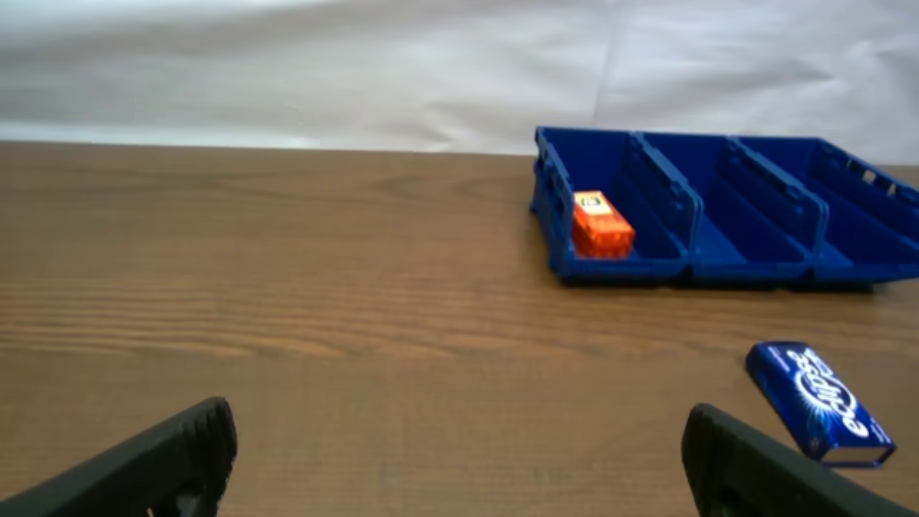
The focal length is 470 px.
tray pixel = (747, 264)
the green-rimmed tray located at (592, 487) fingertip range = not in the image
